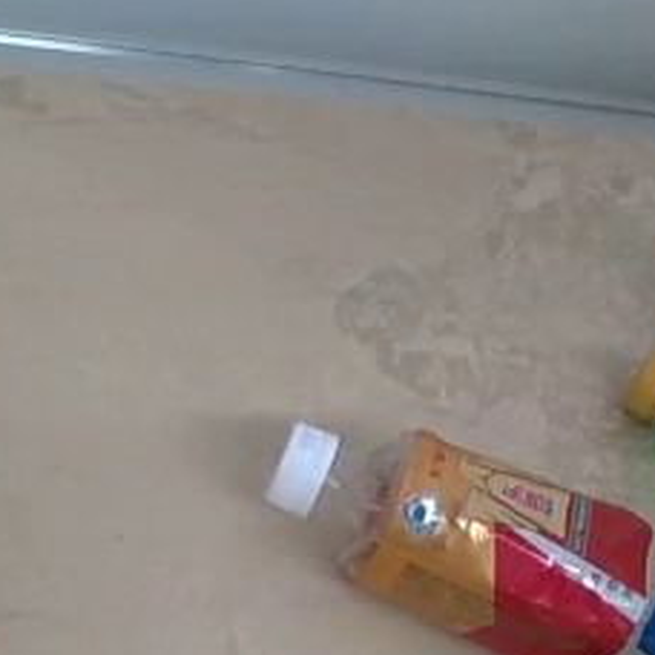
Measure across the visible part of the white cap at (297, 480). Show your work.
Real size ≈ 3.0 cm
Endpoints: (285, 510), (320, 428)
Size in the image = √((320 − 285)² + (510 − 428)²) = 89 px
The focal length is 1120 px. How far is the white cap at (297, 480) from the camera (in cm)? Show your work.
Distance from the camera = focal length × real size ÷ size in the image = 1120 × 3.0 ÷ 89 = 37.8 cm
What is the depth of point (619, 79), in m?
0.740
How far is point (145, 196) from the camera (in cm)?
48.0
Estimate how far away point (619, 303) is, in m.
0.552
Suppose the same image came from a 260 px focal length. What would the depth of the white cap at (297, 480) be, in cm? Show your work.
Distance from the camera = focal length × real size ÷ size in the image = 260 × 3.0 ÷ 89 = 8.8 cm
